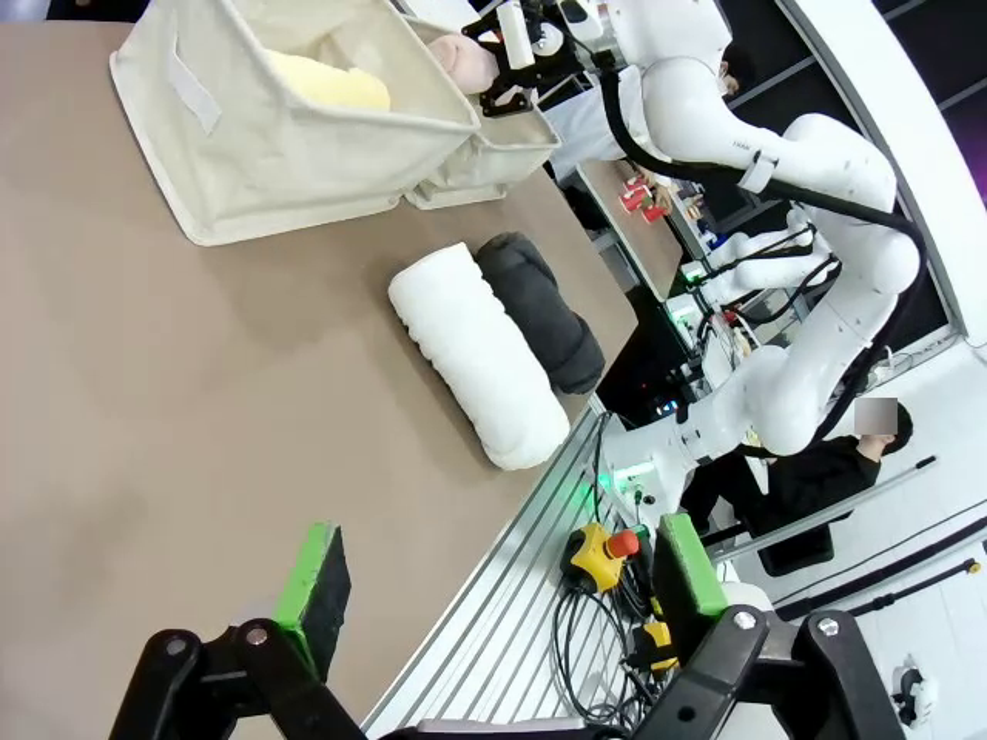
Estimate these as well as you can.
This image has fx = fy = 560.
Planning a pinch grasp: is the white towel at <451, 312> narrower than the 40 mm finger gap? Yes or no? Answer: no
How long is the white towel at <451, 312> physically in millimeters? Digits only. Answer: 209
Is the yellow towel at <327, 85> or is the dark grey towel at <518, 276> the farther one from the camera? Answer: dark grey towel
